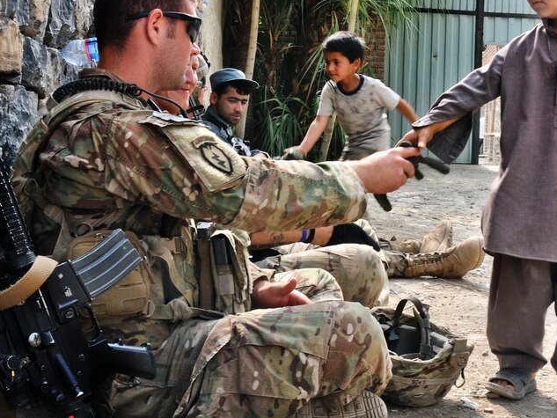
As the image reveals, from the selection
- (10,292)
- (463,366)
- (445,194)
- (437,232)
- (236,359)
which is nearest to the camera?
(10,292)

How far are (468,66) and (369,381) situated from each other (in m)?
10.6

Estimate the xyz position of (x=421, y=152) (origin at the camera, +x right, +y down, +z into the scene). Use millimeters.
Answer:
(457, -180, 2588)

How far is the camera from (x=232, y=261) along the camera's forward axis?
2.31 meters

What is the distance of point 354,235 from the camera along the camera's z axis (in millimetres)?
4341

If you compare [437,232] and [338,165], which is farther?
[437,232]

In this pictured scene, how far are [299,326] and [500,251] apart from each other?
1061 millimetres

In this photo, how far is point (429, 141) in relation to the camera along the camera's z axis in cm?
304

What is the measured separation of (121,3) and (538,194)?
155cm

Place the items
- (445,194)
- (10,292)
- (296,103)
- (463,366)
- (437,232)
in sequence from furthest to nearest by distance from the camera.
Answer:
(296,103) > (445,194) > (437,232) > (463,366) > (10,292)

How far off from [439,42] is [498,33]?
959 millimetres

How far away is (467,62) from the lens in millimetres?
12102

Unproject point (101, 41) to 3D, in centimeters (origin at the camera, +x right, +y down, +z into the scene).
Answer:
(-51, -48, 234)

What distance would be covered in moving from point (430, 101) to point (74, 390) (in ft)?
35.6

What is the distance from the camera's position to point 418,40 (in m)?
11.9

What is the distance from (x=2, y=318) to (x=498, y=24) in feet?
37.6

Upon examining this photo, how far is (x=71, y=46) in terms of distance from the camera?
315 centimetres

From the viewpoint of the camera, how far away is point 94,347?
1873mm

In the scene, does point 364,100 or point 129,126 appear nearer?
point 129,126

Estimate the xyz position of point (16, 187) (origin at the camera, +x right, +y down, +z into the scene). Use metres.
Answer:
(-0.67, -0.06, 2.11)

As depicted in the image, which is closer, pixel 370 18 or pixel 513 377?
pixel 513 377

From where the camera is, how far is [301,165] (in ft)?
6.76

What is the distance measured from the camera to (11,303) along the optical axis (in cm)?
171
